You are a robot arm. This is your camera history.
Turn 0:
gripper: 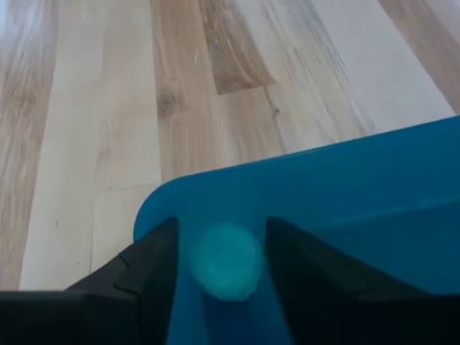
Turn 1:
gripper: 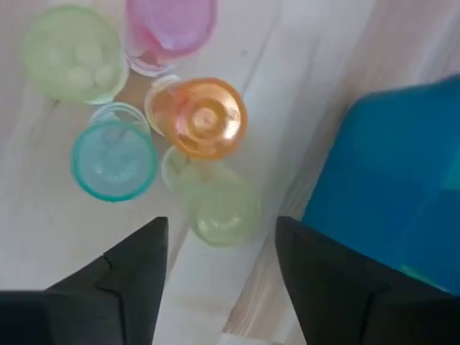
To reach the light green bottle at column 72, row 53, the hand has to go left.
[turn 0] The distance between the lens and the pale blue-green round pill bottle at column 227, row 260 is ten centimetres.
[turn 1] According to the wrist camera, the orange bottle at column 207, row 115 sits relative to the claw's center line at four centimetres up.
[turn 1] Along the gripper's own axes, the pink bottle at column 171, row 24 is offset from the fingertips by two centimetres left, six centimetres up and one centimetre back.
